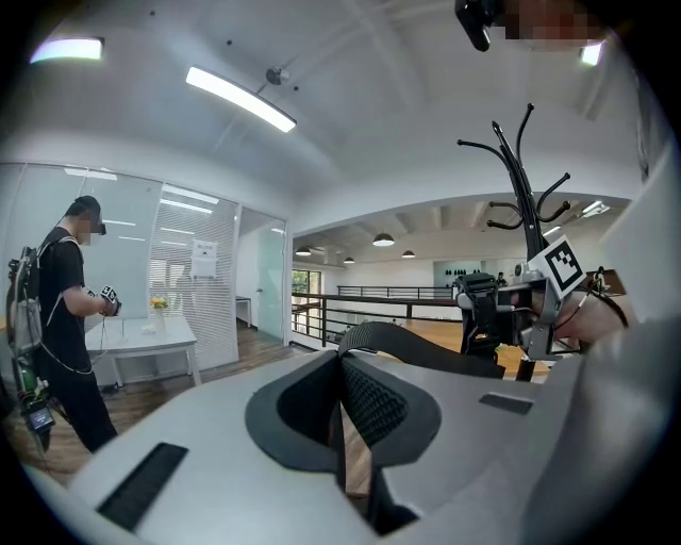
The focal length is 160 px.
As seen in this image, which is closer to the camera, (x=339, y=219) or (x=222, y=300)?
(x=222, y=300)

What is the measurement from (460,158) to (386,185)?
1.039 m

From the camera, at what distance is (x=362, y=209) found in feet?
7.383

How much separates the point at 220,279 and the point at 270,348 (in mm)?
1550

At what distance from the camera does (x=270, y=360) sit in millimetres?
2231

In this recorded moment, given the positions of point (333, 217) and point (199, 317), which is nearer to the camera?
point (199, 317)

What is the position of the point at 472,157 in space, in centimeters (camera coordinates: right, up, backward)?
(162.0, 141.3, -137.7)

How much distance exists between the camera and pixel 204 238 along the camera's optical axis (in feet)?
5.620

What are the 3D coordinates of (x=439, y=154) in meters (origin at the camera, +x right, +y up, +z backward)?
(1.283, 1.519, -1.607)

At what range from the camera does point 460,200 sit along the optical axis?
5.178 ft

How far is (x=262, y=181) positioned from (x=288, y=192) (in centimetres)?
59.0

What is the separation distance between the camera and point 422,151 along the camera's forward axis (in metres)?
1.727

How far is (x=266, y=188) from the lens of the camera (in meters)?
2.482

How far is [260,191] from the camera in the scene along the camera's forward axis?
2.382 metres

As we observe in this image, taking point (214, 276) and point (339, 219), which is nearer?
point (214, 276)

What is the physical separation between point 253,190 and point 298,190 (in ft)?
3.358

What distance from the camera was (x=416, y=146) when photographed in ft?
5.788

